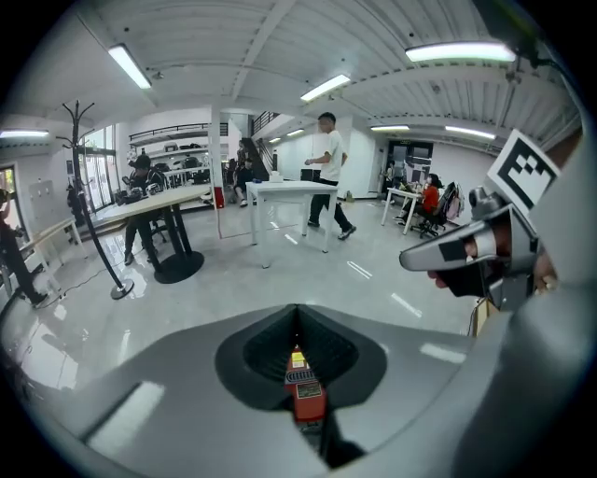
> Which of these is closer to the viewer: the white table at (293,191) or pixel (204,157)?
The white table at (293,191)
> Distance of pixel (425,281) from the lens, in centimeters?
110.5 cm
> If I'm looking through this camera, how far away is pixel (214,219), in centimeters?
231.8 cm
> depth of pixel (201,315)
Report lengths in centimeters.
77.5 cm
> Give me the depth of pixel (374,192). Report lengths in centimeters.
487.8 cm
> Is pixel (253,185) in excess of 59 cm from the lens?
Yes
